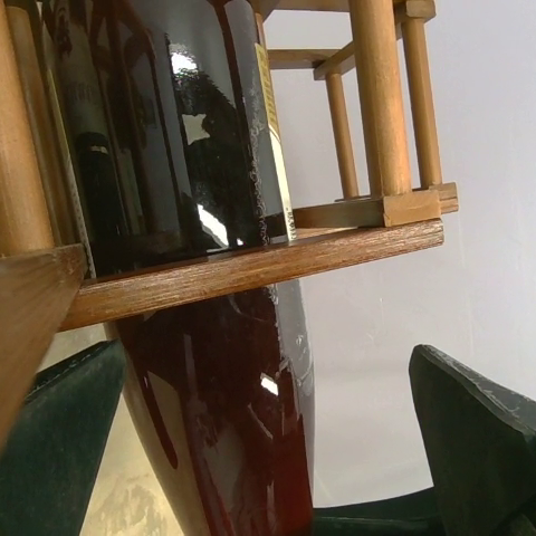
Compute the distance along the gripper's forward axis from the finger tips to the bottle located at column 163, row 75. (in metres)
Around 0.039 m to go.
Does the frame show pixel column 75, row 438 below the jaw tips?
Yes.
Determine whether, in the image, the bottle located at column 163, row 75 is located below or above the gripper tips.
In the image, the bottle located at column 163, row 75 is above the gripper tips.
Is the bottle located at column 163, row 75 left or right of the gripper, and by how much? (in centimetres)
2.5 cm left to line up with the bottle located at column 163, row 75.
